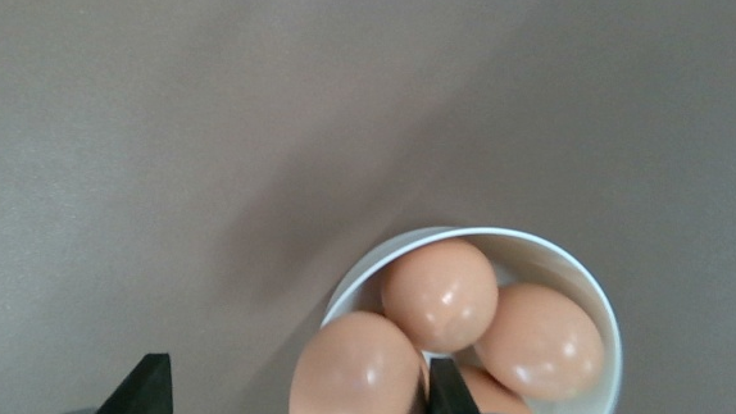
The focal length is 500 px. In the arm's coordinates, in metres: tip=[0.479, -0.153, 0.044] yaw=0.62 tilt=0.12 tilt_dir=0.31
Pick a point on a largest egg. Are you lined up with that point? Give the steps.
Largest egg: at (357, 394)
Where the gripper would land: (302, 372)
Offset right in the picture ≈ 0.014 m
Offset up in the picture ≈ 0.006 m (as if seen from straight overhead; perspective puts the point's pixel below the landing spot)
Picture right, in the arm's axes = (cos(yaw), sin(yaw)) = (cos(0.62), sin(0.62)) = (0.814, 0.581)
Picture up, in the arm's axes = (-sin(yaw), cos(yaw)) = (-0.581, 0.814)
Move = offset right × picture right + offset up × picture up = 0.014 × (0.814, 0.581) + 0.006 × (-0.581, 0.814) = (0.008, 0.013) m
Goal = tip + move = (0.479, -0.153) + (0.008, 0.013) = (0.487, -0.140) m
Distance to move = √(0.008² + 0.013²) = 0.015 m
Lined up (within 0.02 m)? 0.015 < 0.02, so yes
